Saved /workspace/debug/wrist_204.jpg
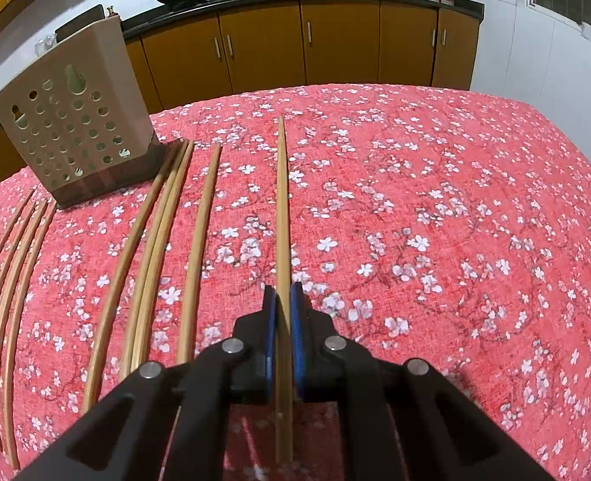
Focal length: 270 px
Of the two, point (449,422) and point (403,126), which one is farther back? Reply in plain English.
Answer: Point (403,126).
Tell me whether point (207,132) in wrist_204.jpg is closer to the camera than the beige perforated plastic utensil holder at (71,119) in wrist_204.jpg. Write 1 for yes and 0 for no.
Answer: 0
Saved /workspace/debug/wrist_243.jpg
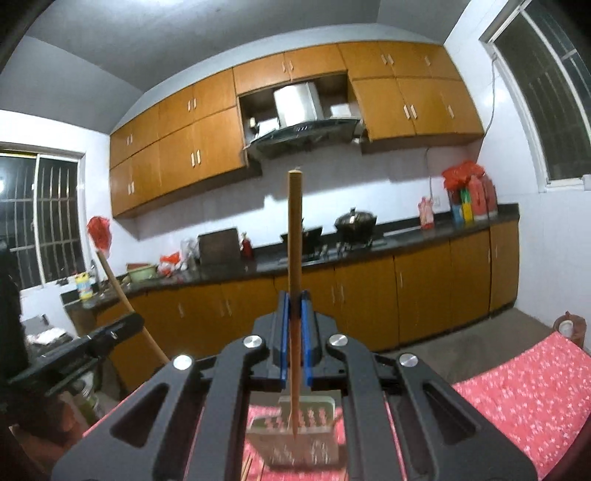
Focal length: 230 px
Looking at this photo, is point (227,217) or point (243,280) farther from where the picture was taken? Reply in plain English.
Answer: Point (227,217) is farther.
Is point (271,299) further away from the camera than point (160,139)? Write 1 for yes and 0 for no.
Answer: 0
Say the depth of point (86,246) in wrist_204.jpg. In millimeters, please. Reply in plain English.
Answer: It's 159 millimetres away.
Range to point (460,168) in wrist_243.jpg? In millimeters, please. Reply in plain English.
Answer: Estimated at 1531 millimetres.
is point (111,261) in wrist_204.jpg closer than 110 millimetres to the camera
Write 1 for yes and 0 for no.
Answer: 0
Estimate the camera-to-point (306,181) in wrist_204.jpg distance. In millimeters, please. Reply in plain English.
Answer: 185 millimetres, roughly.
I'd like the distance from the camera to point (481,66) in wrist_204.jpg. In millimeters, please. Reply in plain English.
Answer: Estimated at 1117 millimetres.
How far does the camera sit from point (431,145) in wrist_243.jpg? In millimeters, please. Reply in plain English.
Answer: 1641 millimetres or so.
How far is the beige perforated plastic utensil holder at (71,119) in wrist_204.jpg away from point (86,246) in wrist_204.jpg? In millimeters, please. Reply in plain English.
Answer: The distance is about 102 millimetres.
